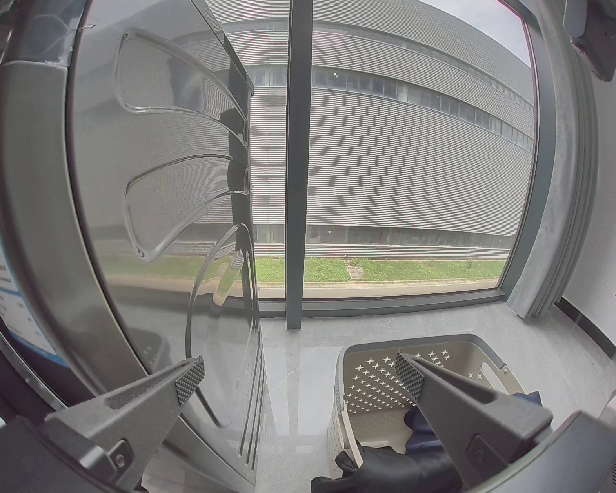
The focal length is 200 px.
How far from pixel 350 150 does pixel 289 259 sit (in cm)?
49.0

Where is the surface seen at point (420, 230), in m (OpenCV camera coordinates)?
(0.549, -0.084, 0.934)

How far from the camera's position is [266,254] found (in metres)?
0.881

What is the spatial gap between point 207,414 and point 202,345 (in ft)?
0.248

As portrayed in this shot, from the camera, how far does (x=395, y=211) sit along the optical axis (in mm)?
887

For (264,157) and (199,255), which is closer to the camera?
(199,255)

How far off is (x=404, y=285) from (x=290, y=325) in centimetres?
64.8

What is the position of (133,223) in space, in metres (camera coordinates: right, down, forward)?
(-0.089, -0.013, 0.083)

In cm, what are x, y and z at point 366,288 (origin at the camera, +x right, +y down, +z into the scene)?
(30.4, 21.3, 102.8)

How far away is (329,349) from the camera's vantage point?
30.53 inches

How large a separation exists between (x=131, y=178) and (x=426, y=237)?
110.9 centimetres

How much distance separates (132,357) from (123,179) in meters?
0.090

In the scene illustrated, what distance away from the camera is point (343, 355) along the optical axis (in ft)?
1.144

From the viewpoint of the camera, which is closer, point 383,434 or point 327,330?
point 383,434

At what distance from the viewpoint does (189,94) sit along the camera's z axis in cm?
12.3

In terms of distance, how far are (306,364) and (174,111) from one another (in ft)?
2.650

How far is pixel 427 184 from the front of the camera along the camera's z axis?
2.791 feet

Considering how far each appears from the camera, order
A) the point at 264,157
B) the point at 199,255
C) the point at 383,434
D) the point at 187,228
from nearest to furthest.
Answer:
the point at 187,228 < the point at 199,255 < the point at 383,434 < the point at 264,157

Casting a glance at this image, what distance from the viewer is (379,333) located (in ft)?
2.838

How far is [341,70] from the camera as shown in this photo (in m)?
0.643

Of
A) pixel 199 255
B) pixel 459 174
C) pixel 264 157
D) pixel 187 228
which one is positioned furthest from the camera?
pixel 459 174

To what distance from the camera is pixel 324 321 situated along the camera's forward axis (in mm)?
932

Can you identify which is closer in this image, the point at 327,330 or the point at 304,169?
the point at 304,169
